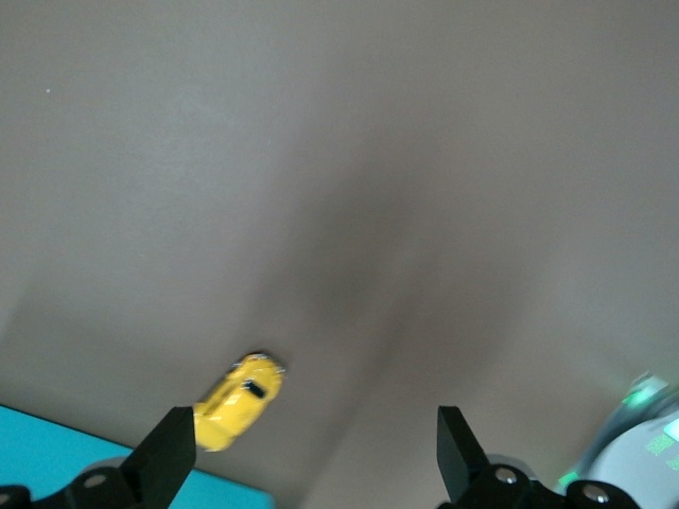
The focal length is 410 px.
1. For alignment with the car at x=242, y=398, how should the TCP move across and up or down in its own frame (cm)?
left: 8.3, then down: 8.4
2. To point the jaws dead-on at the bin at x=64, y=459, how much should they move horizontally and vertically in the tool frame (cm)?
left: 22.3, then down: 12.1
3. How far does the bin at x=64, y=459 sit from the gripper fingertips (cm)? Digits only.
30.4
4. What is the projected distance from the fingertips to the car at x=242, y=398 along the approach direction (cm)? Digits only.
20.7
